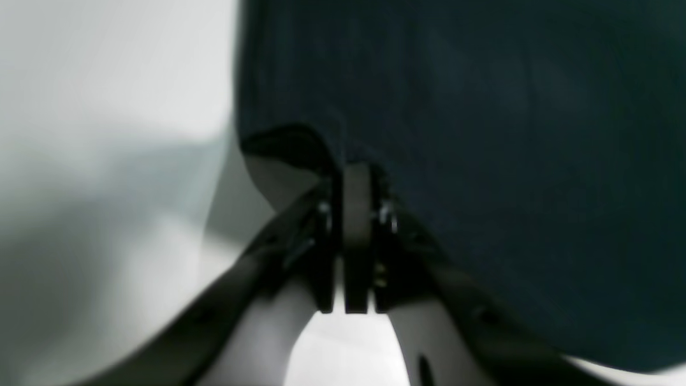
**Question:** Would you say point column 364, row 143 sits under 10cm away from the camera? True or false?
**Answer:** False.

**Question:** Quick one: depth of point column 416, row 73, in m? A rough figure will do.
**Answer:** 0.23m.

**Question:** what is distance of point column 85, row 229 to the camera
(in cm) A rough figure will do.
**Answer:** 17cm.

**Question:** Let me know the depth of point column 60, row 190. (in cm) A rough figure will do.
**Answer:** 17cm.

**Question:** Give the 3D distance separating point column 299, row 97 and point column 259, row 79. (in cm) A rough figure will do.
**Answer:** 3cm.

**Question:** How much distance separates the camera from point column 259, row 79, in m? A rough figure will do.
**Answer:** 0.21m.

